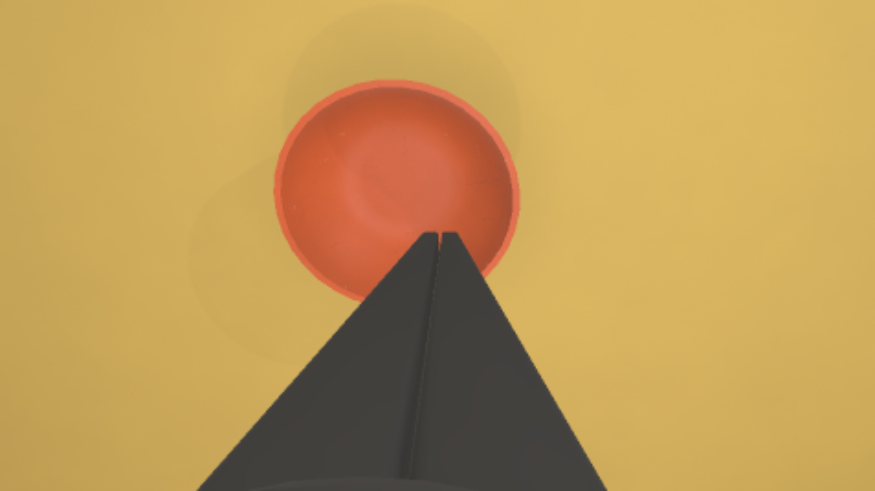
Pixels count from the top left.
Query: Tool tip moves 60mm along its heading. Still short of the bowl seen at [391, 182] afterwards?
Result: yep
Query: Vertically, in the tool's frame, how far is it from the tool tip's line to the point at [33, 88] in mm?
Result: up by 26
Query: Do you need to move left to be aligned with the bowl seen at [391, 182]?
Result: yep
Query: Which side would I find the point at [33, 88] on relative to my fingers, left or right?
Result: left
